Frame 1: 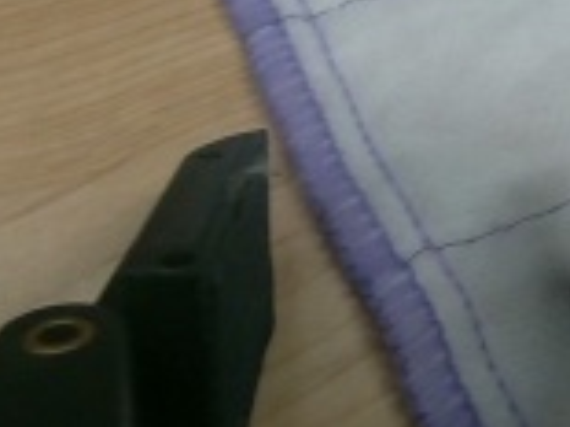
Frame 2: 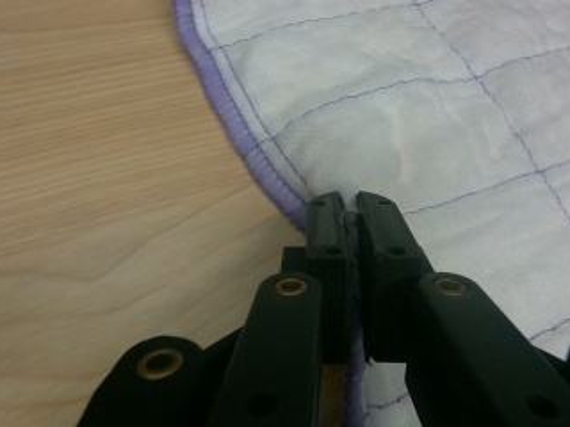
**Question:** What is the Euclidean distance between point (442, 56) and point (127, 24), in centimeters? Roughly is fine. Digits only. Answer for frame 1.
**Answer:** 5

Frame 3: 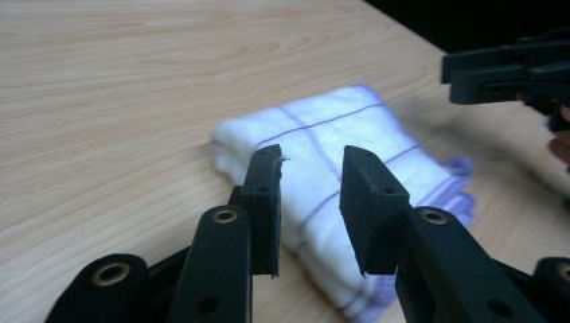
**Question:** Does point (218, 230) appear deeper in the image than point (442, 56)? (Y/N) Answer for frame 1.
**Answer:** N

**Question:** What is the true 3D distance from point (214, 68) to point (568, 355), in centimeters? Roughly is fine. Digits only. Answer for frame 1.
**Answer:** 7

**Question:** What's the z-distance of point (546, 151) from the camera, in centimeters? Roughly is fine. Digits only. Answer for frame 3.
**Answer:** 32

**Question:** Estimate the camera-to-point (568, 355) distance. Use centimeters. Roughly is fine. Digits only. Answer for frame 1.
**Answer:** 10

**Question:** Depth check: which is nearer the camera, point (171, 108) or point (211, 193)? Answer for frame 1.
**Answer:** point (211, 193)

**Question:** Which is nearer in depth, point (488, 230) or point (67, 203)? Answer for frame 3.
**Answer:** point (67, 203)

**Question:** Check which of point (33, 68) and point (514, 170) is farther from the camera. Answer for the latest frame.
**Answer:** point (514, 170)

